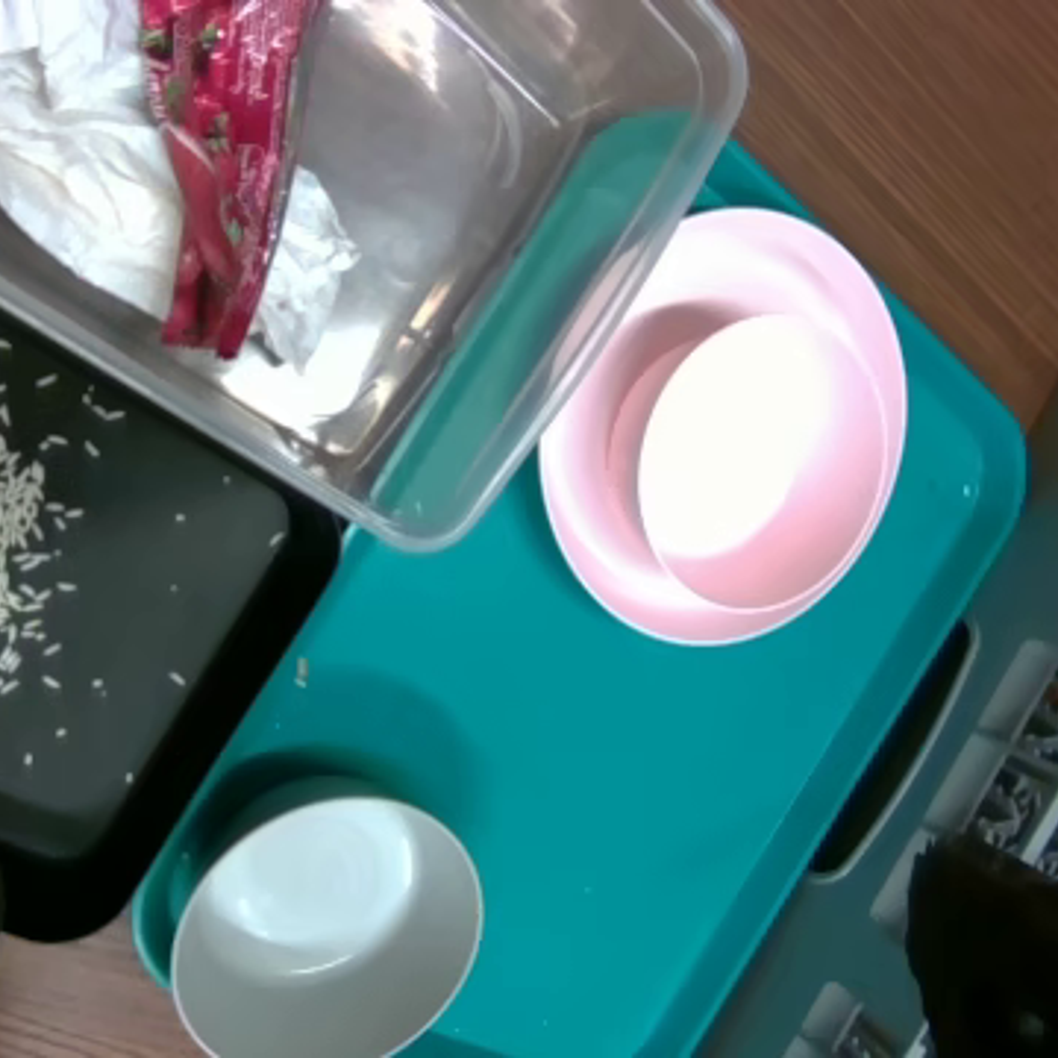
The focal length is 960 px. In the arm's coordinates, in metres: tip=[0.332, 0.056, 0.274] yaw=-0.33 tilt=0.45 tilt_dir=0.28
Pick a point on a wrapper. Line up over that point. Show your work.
Wrapper: at (216, 148)
Going straight down, the gripper lands at: (178, 476)
Gap right in the image: about 0.010 m
Gap up in the image: about 0.106 m
Image right, in the arm's axes = (cos(yaw), sin(yaw)) = (cos(-0.33), sin(-0.33)) = (0.946, -0.324)
Image up, in the arm's axes = (-sin(yaw), cos(yaw)) = (0.324, 0.946)
Move = gap right * image right + gap up * image up = 0.010 * (0.946, -0.324) + 0.106 * (0.324, 0.946) = (0.044, 0.097) m
New position = tip + move = (0.332, 0.056) + (0.044, 0.097) = (0.376, 0.153) m
Length of the move = sqrt(0.044^2 + 0.097^2) = 0.107 m
Lined up before the move (within 0.02 m)? 0.107 >= 0.02, so no
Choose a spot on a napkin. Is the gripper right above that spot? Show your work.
Napkin: at (16, 133)
Going straight down, the gripper lands at: (178, 476)
Gap right in the image: about -0.045 m
Gap up in the image: about 0.109 m
Image right, in the arm's axes = (cos(yaw), sin(yaw)) = (cos(-0.33), sin(-0.33)) = (0.946, -0.324)
Image up, in the arm's axes = (-sin(yaw), cos(yaw)) = (0.324, 0.946)
Move = gap right * image right + gap up * image up = -0.045 * (0.946, -0.324) + 0.109 * (0.324, 0.946) = (-0.007, 0.118) m
New position = tip + move = (0.332, 0.056) + (-0.007, 0.118) = (0.325, 0.174) m
Length of the move = sqrt((-0.007)^2 + 0.118^2) = 0.118 m
Lined up (within 0.02 m)? 0.118 >= 0.02, so no
